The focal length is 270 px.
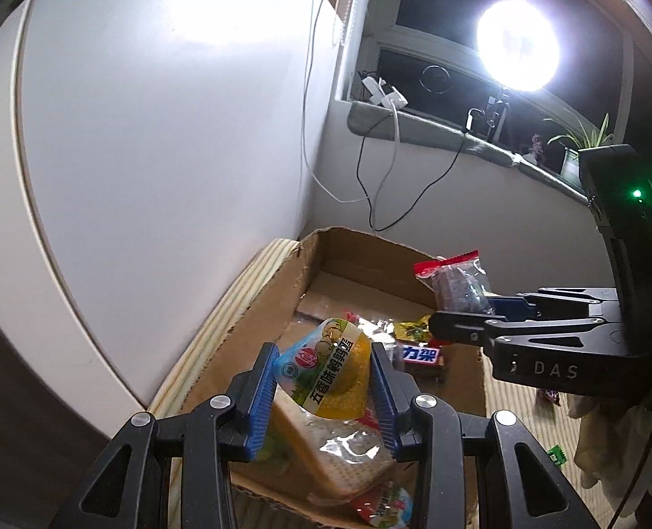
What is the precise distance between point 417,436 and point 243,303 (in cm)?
24.0

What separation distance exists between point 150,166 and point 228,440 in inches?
5.87

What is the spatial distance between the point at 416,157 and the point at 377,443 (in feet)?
1.960

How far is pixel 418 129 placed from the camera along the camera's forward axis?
0.543m

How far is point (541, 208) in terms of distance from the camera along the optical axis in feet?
1.828

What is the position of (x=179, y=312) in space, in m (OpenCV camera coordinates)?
(-0.122, 0.038, 0.203)

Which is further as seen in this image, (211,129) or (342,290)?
(342,290)

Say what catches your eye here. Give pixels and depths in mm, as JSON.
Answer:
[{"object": "cardboard box", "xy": [257, 313], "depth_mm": 193}, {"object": "yellow snack cup", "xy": [331, 375], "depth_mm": 103}]

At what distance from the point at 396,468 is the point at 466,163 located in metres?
0.636

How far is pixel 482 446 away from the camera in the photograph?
58mm

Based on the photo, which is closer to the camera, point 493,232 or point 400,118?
point 400,118

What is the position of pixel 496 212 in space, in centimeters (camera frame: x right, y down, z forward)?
(44.0, -14.1, 60.1)

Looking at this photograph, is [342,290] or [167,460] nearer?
[167,460]

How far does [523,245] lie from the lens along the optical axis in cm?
62.5

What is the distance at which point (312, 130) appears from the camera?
489mm

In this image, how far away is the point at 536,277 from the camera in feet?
2.178

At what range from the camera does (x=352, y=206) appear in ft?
2.221

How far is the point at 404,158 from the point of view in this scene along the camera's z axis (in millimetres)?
587
